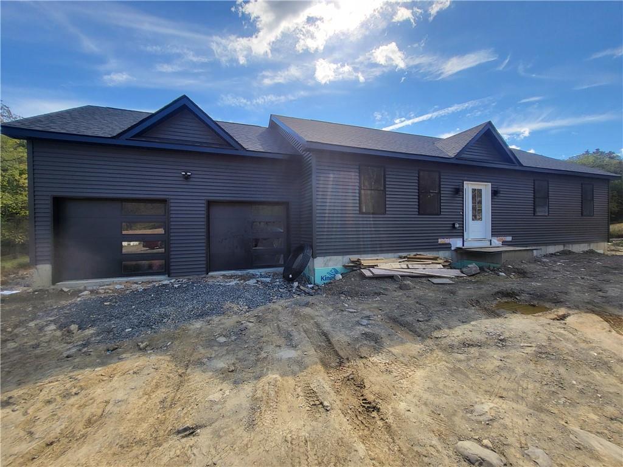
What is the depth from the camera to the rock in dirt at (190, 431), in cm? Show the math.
Edges: (175, 434), (202, 425)
Actual span across the line of sight: about 20.1 cm
Apparent span = sqrt((202 - 175)^2 + (434 - 425)^2) = 28 px
Focal length: about 240 px
Distance = focal length * actual span / apparent span = 240 * 20.1 / 28 = 172.3 cm
